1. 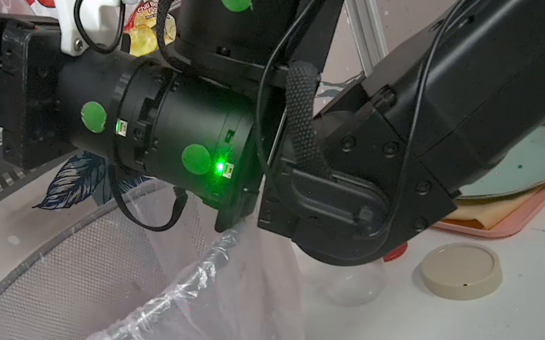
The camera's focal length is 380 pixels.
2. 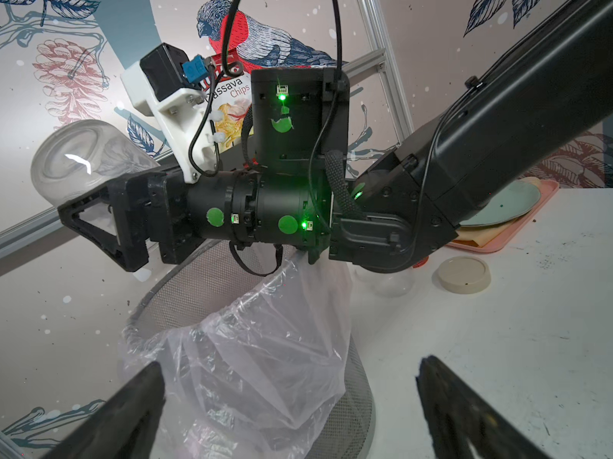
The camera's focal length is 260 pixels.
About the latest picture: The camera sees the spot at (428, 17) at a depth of 67.9 centimetres.
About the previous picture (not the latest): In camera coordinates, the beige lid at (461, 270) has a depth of 50.8 centimetres.
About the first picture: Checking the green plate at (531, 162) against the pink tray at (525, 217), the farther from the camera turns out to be the green plate.
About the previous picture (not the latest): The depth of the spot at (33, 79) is 17.0 centimetres.
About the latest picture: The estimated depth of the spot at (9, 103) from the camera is 40.9 centimetres.
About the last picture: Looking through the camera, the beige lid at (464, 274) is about 49.3 centimetres away.
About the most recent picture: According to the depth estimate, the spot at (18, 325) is 44.1 centimetres from the camera.
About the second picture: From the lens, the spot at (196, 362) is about 17.7 centimetres away.
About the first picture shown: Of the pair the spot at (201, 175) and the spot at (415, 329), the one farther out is the spot at (415, 329).
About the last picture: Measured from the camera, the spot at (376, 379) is 40.7 centimetres away.
